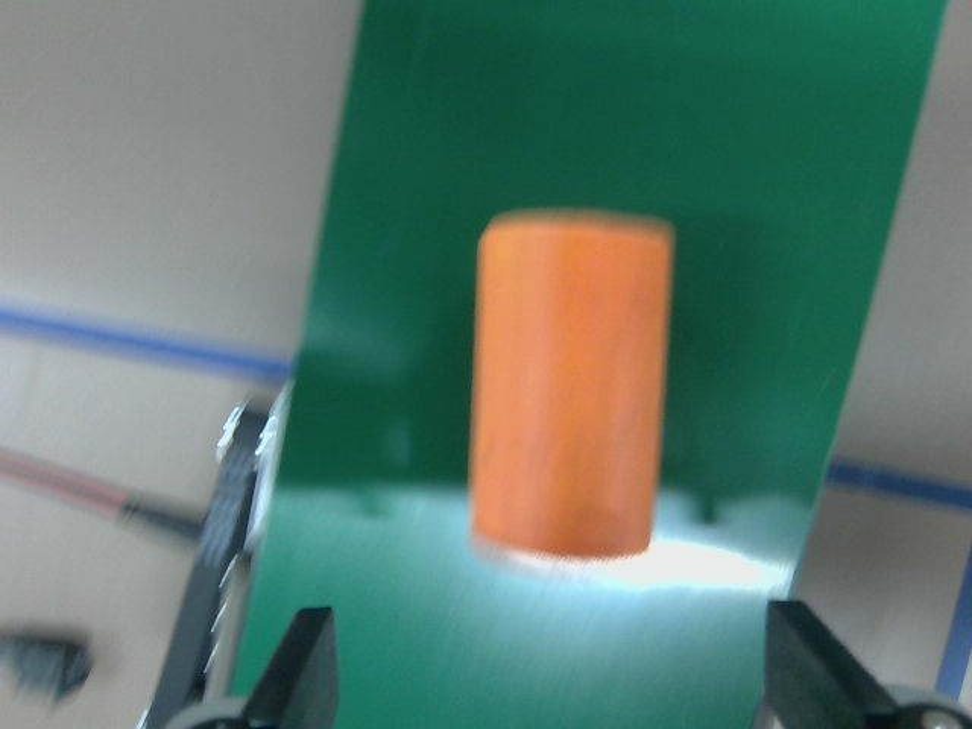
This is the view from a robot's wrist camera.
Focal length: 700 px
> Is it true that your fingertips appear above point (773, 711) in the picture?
yes
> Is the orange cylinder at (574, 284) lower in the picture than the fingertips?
no
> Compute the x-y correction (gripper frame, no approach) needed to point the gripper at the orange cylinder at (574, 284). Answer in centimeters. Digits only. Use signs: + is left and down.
-0.8, -7.6
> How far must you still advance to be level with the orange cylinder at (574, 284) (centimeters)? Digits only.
2.2
